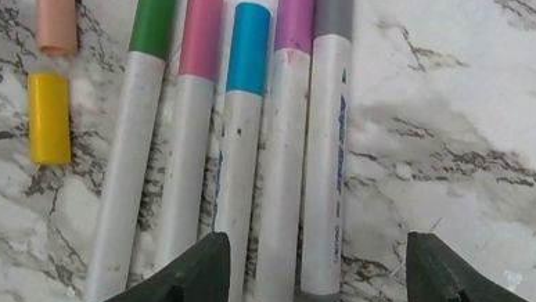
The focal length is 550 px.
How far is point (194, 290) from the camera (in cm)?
11.0
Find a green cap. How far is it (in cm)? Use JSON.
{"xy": [154, 17], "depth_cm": 18.2}
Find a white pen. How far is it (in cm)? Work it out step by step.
Location: (290, 75)
Endpoints: (266, 142), (303, 145)
Apparent span = sqrt((303 - 266)**2 + (145 - 142)**2) = 37 px
True span ~ 1.2 cm
Distance from the camera = focal length * true span / apparent span = 550 * 1.2 / 37 = 17.8 cm
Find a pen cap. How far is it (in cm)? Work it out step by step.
Location: (50, 89)
Endpoints: (48, 72), (50, 163)
Apparent span = sqrt((50 - 48)**2 + (163 - 72)**2) = 91 px
True span ~ 3.1 cm
Distance from the camera = focal length * true span / apparent span = 550 * 3.1 / 91 = 18.7 cm
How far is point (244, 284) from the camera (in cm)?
18.9
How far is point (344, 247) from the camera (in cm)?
19.1
